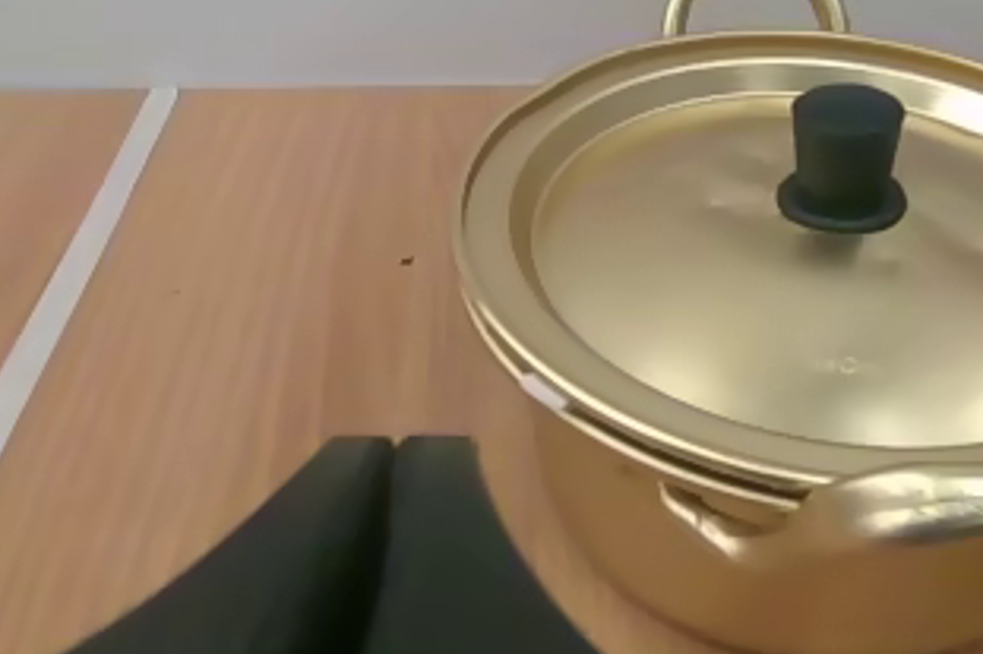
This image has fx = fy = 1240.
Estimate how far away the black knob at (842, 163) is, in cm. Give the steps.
Actual span ~ 3.2 cm
Opposite edges: (842, 83), (842, 232)
Span in the image = 232 - 83 = 149 px
Distance from the camera = focal length * actual span / span in the image = 1240 * 3.2 / 149 = 26.6 cm
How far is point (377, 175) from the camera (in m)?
0.43
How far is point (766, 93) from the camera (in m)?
0.33
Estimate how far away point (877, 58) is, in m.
0.33
